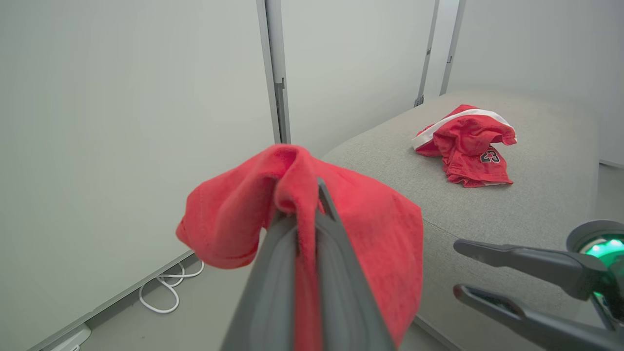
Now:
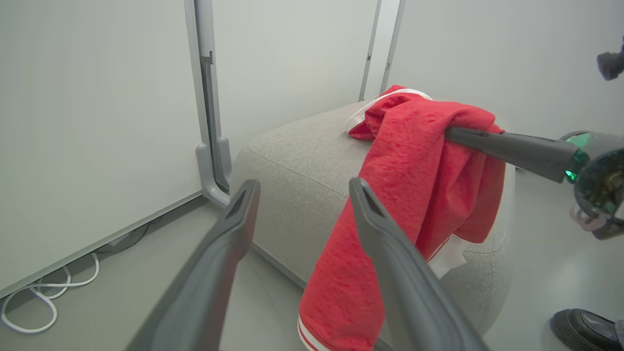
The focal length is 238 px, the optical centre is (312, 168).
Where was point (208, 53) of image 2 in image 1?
[281, 80]
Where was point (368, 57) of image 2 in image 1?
[428, 51]
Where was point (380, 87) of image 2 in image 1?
[441, 81]
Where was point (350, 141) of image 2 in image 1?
[417, 158]
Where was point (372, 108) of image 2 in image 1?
[441, 130]
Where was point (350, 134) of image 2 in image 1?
[417, 151]
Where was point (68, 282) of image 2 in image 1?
[183, 274]
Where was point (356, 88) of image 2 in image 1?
[415, 85]
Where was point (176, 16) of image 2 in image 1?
[255, 54]
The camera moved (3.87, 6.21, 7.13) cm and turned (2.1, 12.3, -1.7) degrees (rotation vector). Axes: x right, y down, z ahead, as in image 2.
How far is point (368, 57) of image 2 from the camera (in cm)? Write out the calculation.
Match in image 1: (428, 51)
Lens distortion: small
Corrected for the turn = (428, 51) rotated by (-2.1, -12.3, 1.7) degrees = (372, 72)
Parallax in y = 72 − 57 = 15 px
Pixels from centre = 72 − 168 = -96 px
Depth = (focal length × move down − pixels from centre × move ahead) / parallax = (238 × 6.21 − (-96) × 7.13) / 15 = (1477.98 − (-684.48)) / 15 = 2162.46 / 15 = 144.2 cm
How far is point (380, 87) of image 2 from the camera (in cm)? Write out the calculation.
Match in image 1: (441, 81)
Lens distortion: small
Corrected for the turn = (441, 81) rotated by (-2.1, -12.3, 1.7) degrees = (382, 100)
Parallax in y = 100 − 87 = 13 px
Pixels from centre = 100 − 168 = -68 px
Depth = (focal length × move down − pixels from centre × move ahead) / parallax = (238 × 6.21 − (-68) × 7.13) / 13 = (1477.98 − (-484.84)) / 13 = 1962.82 / 13 = 151.0 cm
